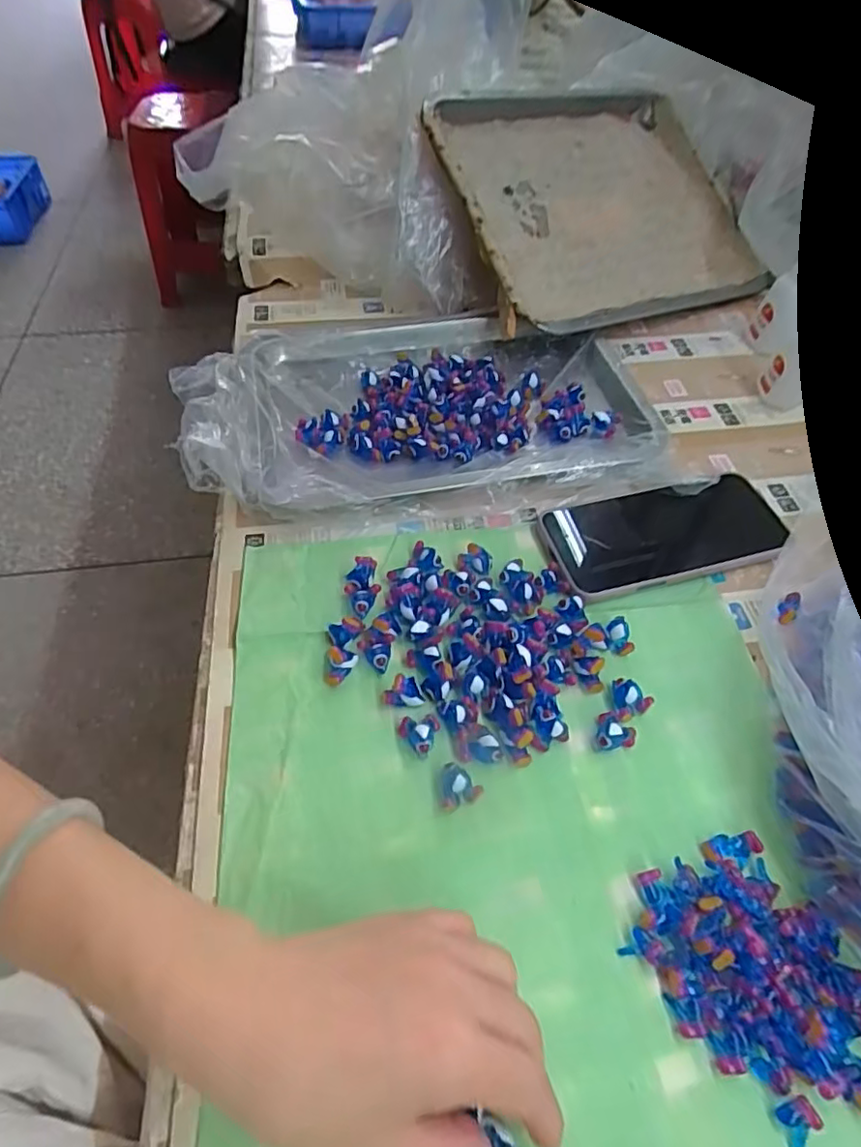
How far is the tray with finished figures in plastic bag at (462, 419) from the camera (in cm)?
46.8
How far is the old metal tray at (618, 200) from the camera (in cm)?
58.6
